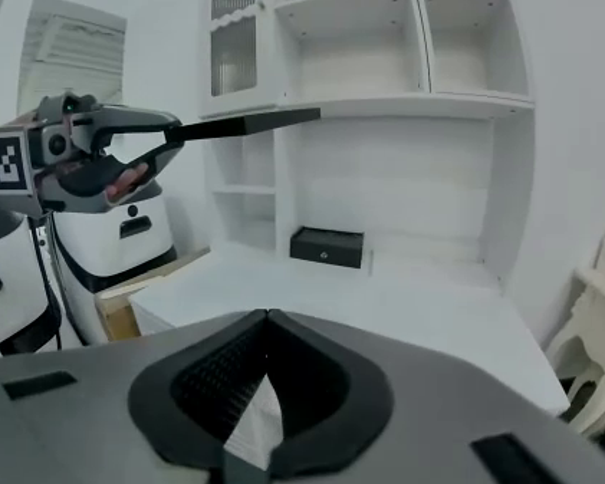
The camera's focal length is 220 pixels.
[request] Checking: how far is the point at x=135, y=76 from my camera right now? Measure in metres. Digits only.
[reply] 0.985
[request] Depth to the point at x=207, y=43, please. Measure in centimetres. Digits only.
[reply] 50.2
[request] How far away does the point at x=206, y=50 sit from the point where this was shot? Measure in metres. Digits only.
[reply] 0.513
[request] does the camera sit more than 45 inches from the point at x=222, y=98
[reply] nope
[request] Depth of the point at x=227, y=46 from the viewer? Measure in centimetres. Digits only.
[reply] 51.2
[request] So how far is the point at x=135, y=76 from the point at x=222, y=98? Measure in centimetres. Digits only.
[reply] 121.9
